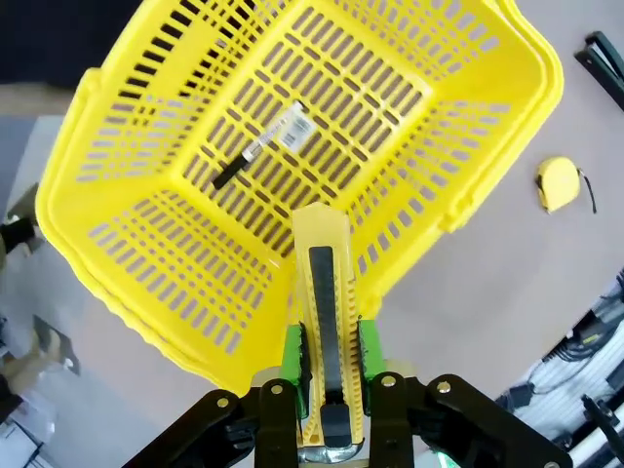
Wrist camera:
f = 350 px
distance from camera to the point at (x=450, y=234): 42.2 cm
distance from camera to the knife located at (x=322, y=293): 12.9 cm
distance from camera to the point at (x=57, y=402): 192.4 cm
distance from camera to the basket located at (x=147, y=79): 24.9 cm
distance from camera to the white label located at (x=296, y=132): 38.7 cm
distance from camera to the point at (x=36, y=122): 126.6 cm
